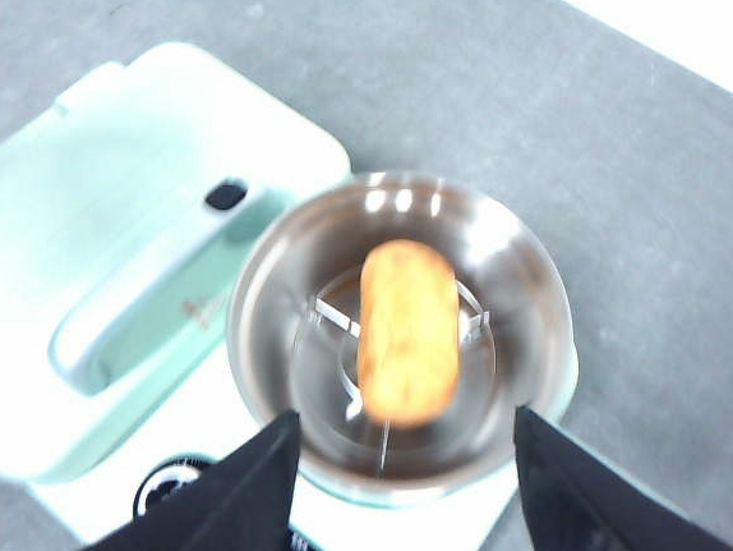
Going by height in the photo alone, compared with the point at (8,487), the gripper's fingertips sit higher.
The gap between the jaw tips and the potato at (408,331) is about 0.137m.
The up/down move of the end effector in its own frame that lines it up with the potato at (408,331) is 0.039m down.
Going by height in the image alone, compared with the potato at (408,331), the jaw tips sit lower.
